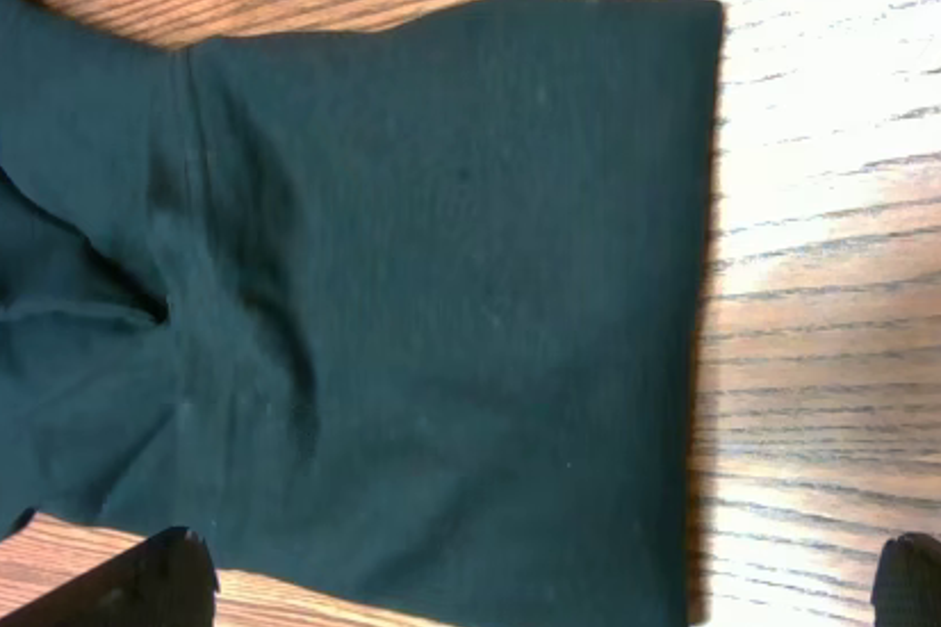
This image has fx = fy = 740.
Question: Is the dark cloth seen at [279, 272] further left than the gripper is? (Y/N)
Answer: Y.

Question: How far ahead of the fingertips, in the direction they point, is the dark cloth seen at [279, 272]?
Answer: The dark cloth seen at [279, 272] is 17 cm ahead.

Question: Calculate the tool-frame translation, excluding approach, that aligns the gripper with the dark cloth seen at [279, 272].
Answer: The alignment correction needed for the dark cloth seen at [279, 272] in the end effector's frame is 9 cm to the left and 3 cm down.

